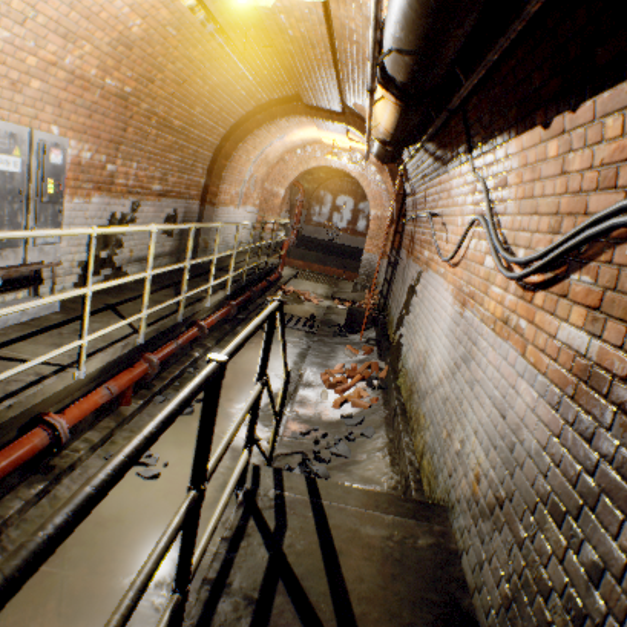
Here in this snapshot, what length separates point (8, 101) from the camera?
4.93 metres

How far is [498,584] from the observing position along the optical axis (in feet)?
7.23

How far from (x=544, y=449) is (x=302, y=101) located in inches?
399

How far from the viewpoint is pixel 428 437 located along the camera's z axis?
4328mm

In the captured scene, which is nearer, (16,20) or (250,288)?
(16,20)

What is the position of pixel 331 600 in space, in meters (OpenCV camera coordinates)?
(0.09, 1.42, 2.32)

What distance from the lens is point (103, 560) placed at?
3.61 metres

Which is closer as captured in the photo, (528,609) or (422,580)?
(528,609)

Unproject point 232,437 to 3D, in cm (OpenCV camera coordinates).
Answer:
(-37, 58, 225)

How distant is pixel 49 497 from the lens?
4193 mm

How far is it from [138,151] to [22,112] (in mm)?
2617

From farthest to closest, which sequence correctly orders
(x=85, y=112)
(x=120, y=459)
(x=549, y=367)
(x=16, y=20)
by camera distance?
(x=85, y=112)
(x=16, y=20)
(x=549, y=367)
(x=120, y=459)

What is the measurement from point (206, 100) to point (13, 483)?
679 cm

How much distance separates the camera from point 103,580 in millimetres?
3428

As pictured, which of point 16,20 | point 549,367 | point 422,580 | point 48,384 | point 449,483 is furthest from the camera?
point 16,20

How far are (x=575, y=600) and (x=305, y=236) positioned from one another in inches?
1230

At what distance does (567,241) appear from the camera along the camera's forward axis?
6.85ft

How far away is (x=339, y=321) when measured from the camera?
12.6 meters

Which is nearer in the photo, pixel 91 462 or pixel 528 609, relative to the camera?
pixel 528 609

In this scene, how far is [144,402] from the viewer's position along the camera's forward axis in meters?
6.07

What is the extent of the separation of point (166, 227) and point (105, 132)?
1.91m

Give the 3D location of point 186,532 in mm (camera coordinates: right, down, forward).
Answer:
(-475, 829, 1823)

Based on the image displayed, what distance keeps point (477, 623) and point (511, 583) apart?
431 mm
